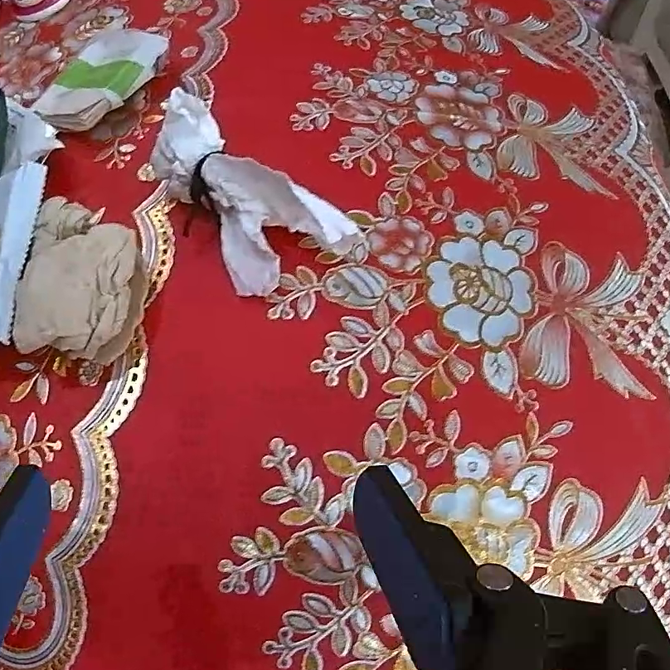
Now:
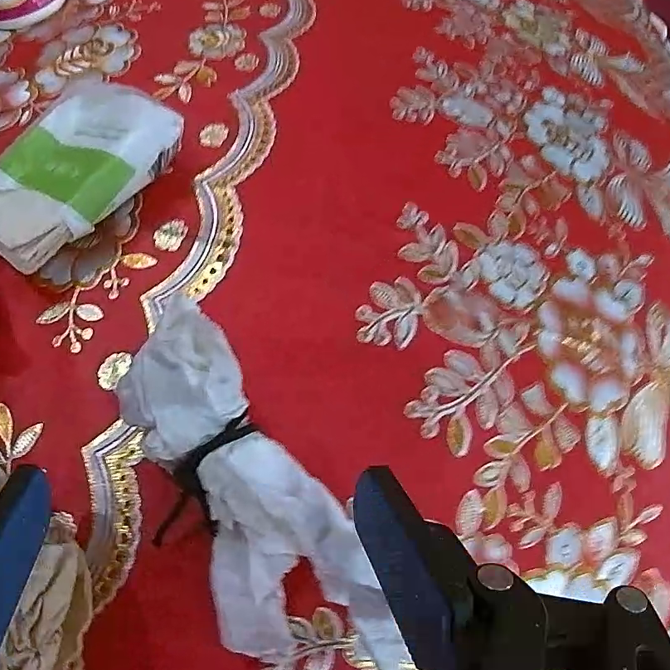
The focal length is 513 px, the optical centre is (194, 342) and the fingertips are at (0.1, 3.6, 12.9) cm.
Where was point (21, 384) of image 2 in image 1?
[88, 191]
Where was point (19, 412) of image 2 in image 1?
[88, 206]
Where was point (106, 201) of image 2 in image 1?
[129, 84]
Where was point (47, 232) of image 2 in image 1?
[96, 103]
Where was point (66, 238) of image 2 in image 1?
[108, 106]
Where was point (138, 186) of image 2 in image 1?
[147, 77]
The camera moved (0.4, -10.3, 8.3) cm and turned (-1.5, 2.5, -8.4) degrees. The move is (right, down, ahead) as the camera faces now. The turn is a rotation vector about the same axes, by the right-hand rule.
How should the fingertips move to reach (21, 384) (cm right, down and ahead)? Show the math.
Match in image 1: (88, 191)
Lens distortion: small
Without the rotation = (88, 191) rotated by (1.5, -2.5, 8.4) degrees = (88, 159)
Shift in y = 159 - 384 = -225 px
Pixels from centre = 159 - 342 = -183 px
Depth = (focal length * move down - pixels from centre * move ahead) / shift = (513 * (-10.3) - (-183) * 8.3) / (-225) = (-5283.9 - (-1518.9)) / (-225) = -3765 / (-225) = 16.7 cm
Right of the camera ~ -5.9 cm
Down from the camera ~ 1.4 cm
Offset = (right, down, depth) - fingertips = (-5.9, 1.4, 16.7) - (0.1, 3.6, 12.9) = (-6.0, -2.2, 3.8) cm
Is that point where the fingertips would close? no
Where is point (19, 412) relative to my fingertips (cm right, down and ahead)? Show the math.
Match in image 1: (88, 206)
Lens distortion: small
Without the rotation = (88, 206) rotated by (1.5, -2.5, 8.4) degrees = (86, 174)
Shift in y = 174 - 412 = -238 px
Pixels from centre = 174 - 342 = -168 px
Depth = (focal length * move down - pixels from centre * move ahead) / shift = (513 * (-10.3) - (-168) * 8.3) / (-238) = (-5283.9 - (-1394.4)) / (-238) = -3889.5 / (-238) = 16.3 cm
Right of the camera ~ -5.8 cm
Down from the camera ~ 2.3 cm
Offset = (right, down, depth) - fingertips = (-5.8, 2.3, 16.3) - (0.1, 3.6, 12.9) = (-5.9, -1.3, 3.4) cm
Is that point where the fingertips would close? no
